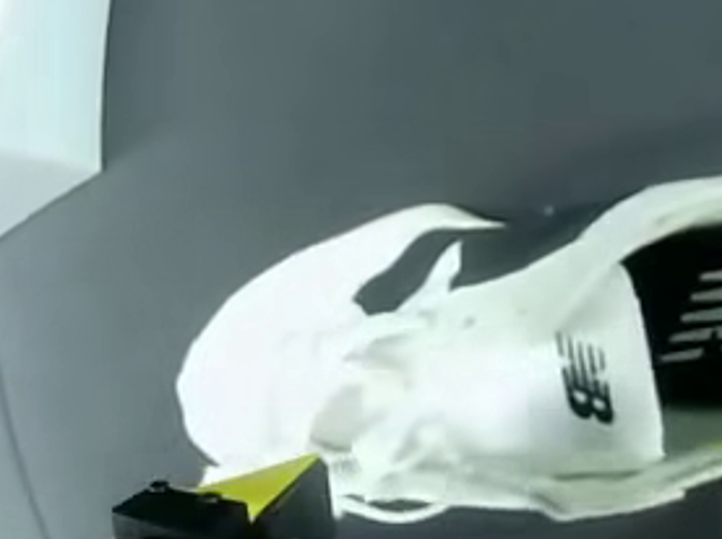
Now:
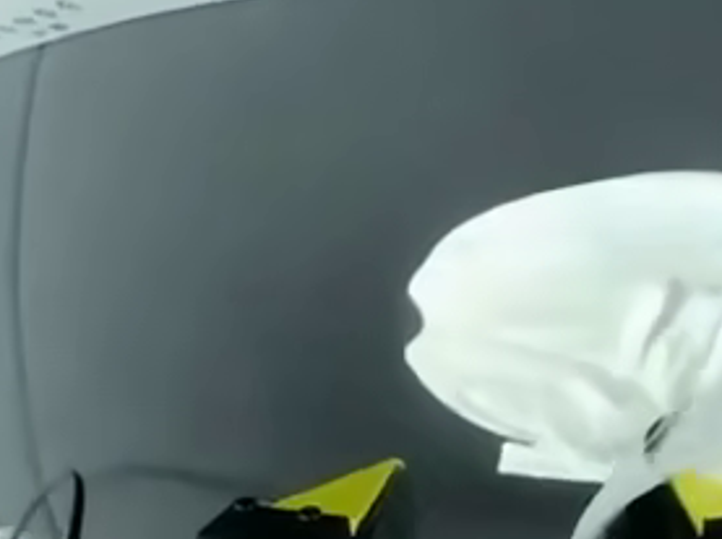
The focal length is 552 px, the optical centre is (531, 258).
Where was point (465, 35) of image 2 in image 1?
[215, 162]
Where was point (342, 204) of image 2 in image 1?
[175, 326]
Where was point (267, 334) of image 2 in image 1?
[162, 439]
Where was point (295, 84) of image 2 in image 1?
[128, 240]
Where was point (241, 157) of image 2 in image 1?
[112, 307]
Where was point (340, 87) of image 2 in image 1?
[153, 234]
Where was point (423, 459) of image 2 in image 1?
hidden
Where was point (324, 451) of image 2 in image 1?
hidden
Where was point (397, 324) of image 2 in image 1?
hidden
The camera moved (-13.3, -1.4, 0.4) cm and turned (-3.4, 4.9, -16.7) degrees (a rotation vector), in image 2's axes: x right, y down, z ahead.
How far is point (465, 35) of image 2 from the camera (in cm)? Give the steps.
Same point in image 1: (215, 162)
Lens distortion: too large to triangulate
Estimated depth ≈ 22.9 cm
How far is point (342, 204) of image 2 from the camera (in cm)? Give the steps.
Same point in image 1: (175, 326)
Lens distortion: too large to triangulate
Estimated depth ≈ 23.5 cm
